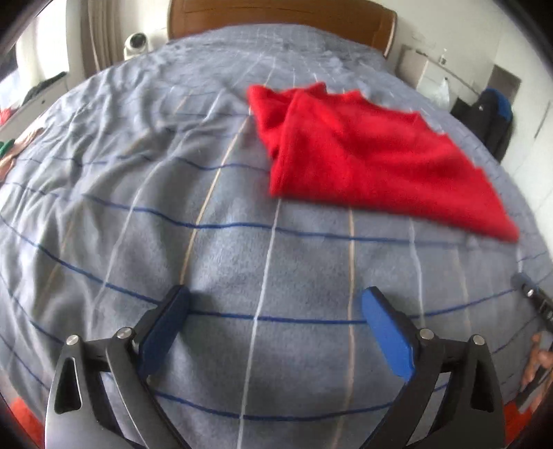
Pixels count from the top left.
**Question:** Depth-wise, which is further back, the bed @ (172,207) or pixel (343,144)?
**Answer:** pixel (343,144)

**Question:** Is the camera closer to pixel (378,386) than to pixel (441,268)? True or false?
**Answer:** true

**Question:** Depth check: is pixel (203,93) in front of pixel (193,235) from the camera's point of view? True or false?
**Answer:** false

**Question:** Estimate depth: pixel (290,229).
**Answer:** 0.118m

